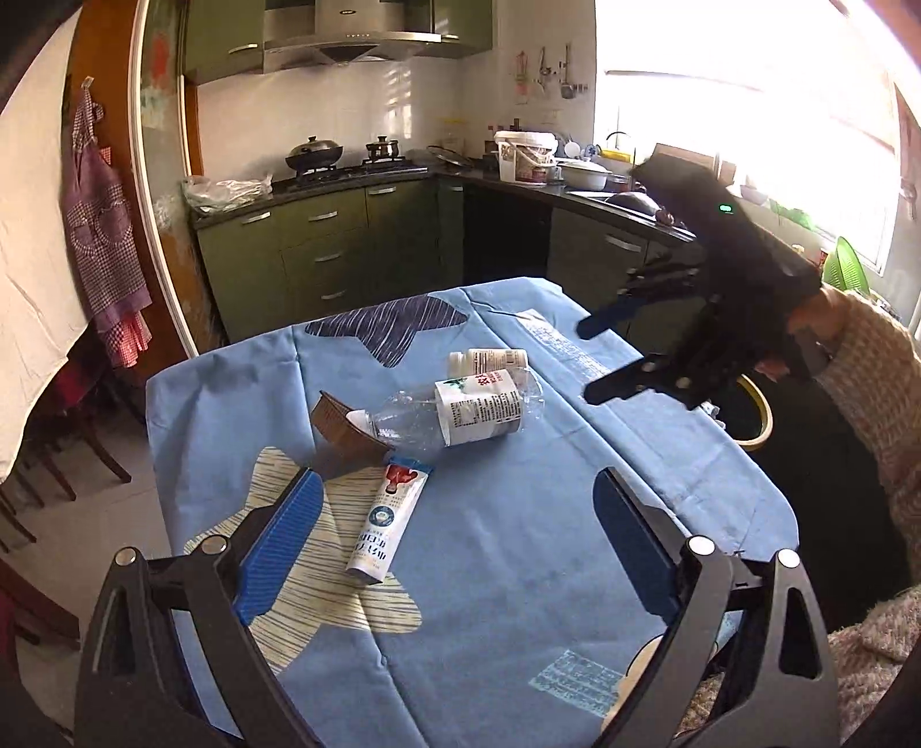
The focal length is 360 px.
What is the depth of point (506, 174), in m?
1.246
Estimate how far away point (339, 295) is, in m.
1.844
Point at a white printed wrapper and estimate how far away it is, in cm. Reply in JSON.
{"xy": [484, 406], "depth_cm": 30.1}
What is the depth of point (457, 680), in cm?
16.9
